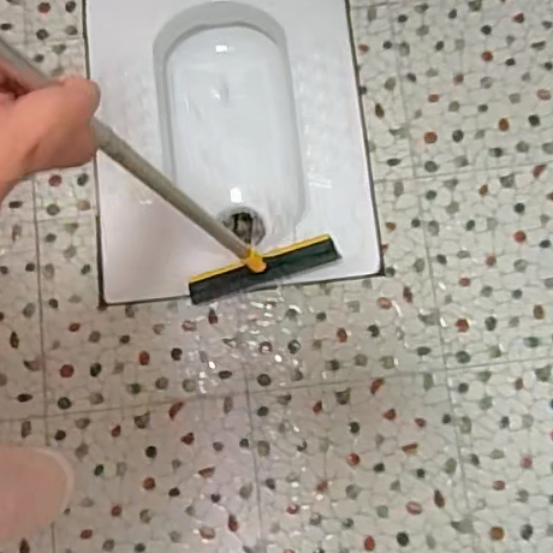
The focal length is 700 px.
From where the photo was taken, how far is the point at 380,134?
3.641 feet

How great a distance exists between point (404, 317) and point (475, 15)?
51.3 cm

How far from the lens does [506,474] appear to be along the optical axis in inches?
40.32

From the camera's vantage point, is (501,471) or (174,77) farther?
(174,77)

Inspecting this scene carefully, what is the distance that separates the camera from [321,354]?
1.06 meters

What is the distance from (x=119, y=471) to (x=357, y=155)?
0.60 m

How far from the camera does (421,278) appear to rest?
1071 millimetres

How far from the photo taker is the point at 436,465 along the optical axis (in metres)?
1.03

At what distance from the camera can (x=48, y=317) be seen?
1061 mm

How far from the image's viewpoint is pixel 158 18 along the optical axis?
3.843 ft

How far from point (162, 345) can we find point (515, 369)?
0.53 m

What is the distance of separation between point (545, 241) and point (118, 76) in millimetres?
699

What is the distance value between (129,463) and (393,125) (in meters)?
0.66

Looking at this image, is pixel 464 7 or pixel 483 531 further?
pixel 464 7

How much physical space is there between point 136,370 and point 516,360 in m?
0.57

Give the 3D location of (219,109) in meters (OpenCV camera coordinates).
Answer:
(-0.100, -0.294, 1.226)

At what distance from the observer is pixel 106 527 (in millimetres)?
1019

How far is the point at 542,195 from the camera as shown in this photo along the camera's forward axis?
3.561ft

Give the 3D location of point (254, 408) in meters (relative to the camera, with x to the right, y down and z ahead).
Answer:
(-0.033, 0.195, 1.052)

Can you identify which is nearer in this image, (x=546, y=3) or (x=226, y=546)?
(x=226, y=546)

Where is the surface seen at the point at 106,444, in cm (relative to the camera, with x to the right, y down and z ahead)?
(-25.0, 24.5, 103.7)
